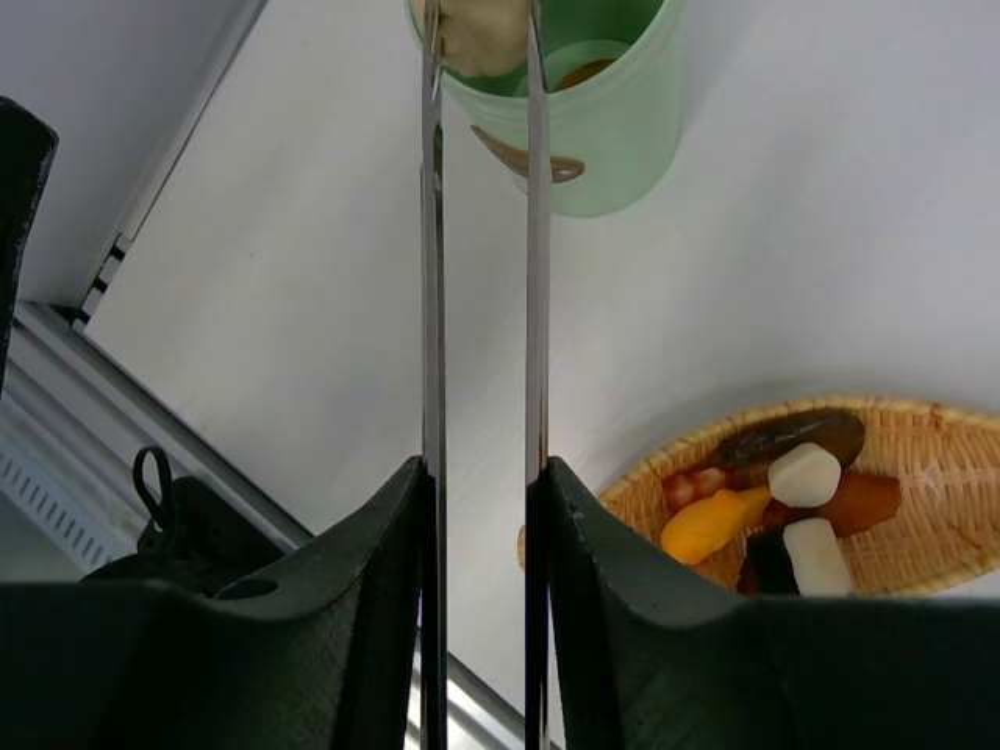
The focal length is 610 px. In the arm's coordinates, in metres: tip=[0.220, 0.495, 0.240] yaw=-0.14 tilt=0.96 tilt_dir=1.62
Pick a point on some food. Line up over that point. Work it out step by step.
Food: pixel (797, 558)
Spot straight below the gripper: (587, 437)
Gap right in the image: about 0.102 m
Gap up in the image: about -0.052 m
Image right, in the arm's axes = (cos(yaw), sin(yaw)) = (cos(-0.14), sin(-0.14)) = (0.990, -0.140)
Image up, in the arm's axes = (-sin(yaw), cos(yaw)) = (0.140, 0.990)
Move = gap right * image right + gap up * image up = 0.102 * (0.990, -0.140) + (-0.052) * (0.140, 0.990) = (0.094, -0.066) m
Goal = tip + move = (0.220, 0.495) + (0.094, -0.066) = (0.314, 0.429) m
Length of the move = sqrt(0.094^2 + (-0.066)^2) = 0.115 m
Lined up before the move (within 0.02 m)? 0.115 >= 0.02, so no
